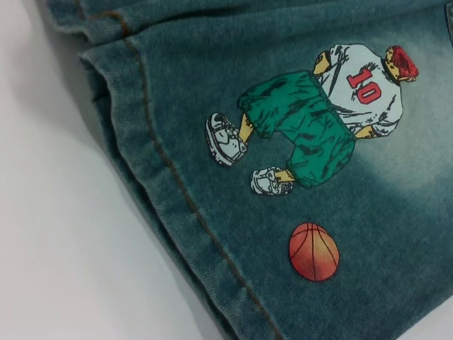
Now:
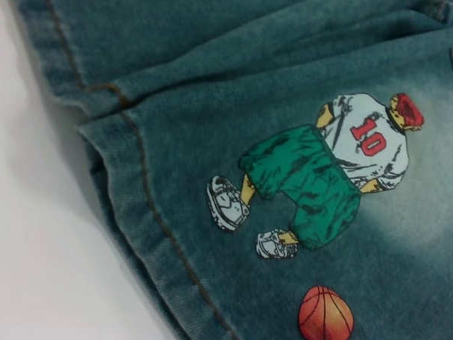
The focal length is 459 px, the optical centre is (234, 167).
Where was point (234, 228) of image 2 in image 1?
[231, 163]
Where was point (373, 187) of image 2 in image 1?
[367, 133]
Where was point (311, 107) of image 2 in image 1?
[309, 54]
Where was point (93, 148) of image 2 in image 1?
[96, 73]
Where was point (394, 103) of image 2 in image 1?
[389, 54]
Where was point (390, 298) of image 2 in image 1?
[382, 236]
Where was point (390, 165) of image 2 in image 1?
[385, 113]
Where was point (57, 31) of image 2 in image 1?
out of view
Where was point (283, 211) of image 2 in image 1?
[280, 150]
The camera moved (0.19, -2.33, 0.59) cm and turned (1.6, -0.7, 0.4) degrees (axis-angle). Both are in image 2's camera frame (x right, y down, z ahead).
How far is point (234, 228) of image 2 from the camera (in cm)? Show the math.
Same point in image 1: (231, 163)
Lens distortion: small
Corrected for the turn = (231, 163) rotated by (-1.6, 0.7, -0.4) degrees = (237, 176)
Disparity in y = 176 - 228 = -52 px
Pixels from centre = 176 - 167 = 9 px
Depth = (focal length × move down - pixels from centre × move ahead) / disparity = (459 × (-2.33) - 9 × 0.59) / (-52) = (-1069.47 - 5.31) / (-52) = -1074.78 / (-52) = 20.7 cm
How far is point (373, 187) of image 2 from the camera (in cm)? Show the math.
Same point in image 1: (367, 133)
Lens distortion: small
Corrected for the turn = (367, 133) rotated by (-1.6, 0.7, -0.4) degrees = (373, 145)
Disparity in y = 145 - 187 = -42 px
Pixels from centre = 145 - 167 = -22 px
Depth = (focal length × move down - pixels from centre × move ahead) / disparity = (459 × (-2.33) - (-22) × 0.59) / (-42) = (-1069.47 - (-12.98)) / (-42) = -1056.49 / (-42) = 25.2 cm
